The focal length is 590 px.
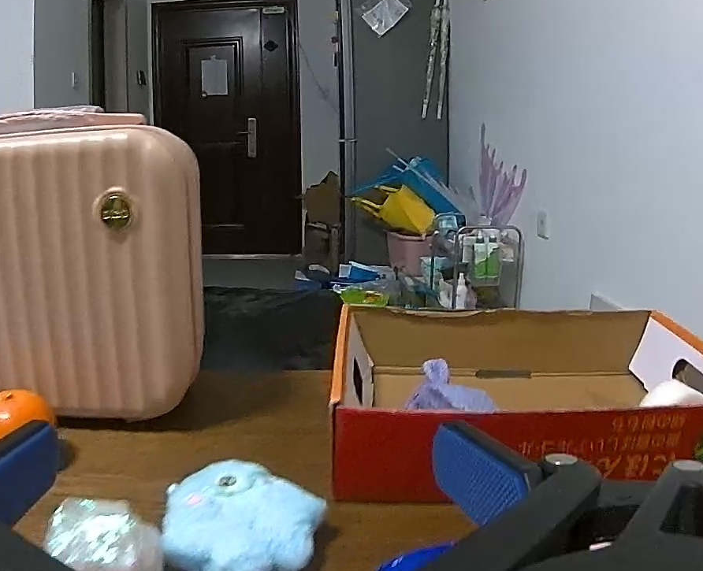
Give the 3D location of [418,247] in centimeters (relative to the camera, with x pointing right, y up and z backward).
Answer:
(29.5, 16.3, -255.8)

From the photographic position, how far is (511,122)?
6.961 ft

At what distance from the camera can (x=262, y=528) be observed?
291 mm

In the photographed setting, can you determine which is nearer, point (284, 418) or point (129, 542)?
point (129, 542)

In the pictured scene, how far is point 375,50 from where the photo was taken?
112.22 inches

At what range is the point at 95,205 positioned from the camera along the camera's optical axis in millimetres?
388

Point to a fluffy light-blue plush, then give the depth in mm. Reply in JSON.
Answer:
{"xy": [242, 530], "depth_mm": 285}

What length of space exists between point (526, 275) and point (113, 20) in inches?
128.60

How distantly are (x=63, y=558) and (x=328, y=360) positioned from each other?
3.076 feet

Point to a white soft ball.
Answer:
(673, 394)

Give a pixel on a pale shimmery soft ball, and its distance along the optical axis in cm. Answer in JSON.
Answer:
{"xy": [101, 543], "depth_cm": 22.9}

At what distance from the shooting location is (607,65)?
1.365 metres

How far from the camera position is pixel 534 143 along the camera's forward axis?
1.905 meters

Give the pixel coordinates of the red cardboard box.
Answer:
[548, 443]

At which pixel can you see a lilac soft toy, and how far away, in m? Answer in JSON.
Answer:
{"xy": [448, 389], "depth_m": 0.394}

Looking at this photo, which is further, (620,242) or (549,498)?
(620,242)

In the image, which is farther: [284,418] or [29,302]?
[284,418]

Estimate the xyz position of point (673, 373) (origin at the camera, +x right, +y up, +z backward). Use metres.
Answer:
(0.308, -0.081, -0.493)

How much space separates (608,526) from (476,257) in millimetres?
1907

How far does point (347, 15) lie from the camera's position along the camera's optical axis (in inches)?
109.89

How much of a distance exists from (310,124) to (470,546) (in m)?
4.763

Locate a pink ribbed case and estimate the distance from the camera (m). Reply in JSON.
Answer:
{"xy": [31, 274], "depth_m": 0.393}

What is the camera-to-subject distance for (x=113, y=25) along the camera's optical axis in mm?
3577
